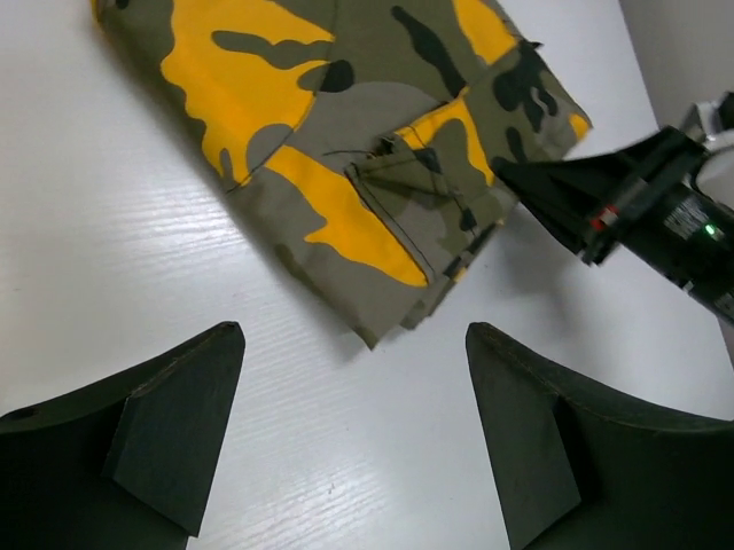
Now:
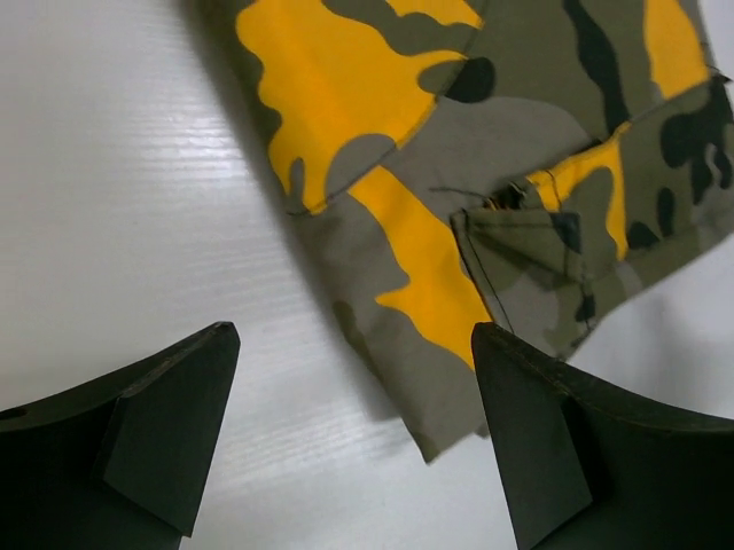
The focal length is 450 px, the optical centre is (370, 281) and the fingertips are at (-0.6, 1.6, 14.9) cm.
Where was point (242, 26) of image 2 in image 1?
[165, 69]
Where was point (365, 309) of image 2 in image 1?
[298, 247]
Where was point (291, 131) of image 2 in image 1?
[214, 131]
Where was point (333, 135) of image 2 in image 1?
[244, 129]
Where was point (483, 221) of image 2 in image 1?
[368, 168]
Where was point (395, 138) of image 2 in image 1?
[290, 124]
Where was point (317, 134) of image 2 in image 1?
[232, 130]
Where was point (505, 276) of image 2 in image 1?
[396, 205]
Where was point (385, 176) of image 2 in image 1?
[290, 151]
